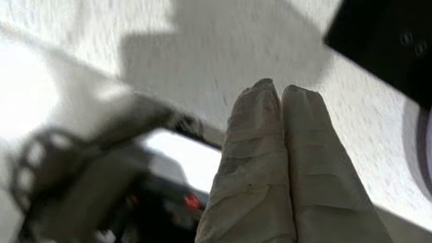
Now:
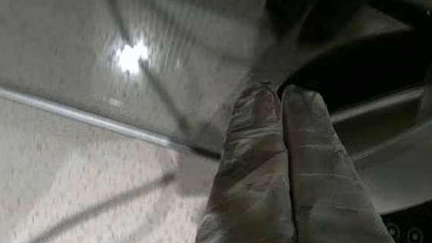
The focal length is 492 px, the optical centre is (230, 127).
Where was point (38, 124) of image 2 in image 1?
out of view
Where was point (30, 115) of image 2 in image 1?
out of view
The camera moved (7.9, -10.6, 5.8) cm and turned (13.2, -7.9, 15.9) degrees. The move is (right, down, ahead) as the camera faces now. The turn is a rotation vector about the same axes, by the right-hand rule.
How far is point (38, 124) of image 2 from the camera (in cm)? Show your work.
In image 1: out of view, so can't triangulate
Estimated depth: about 32.8 cm
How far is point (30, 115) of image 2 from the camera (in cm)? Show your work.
In image 1: out of view, so can't triangulate
Estimated depth: about 32.7 cm
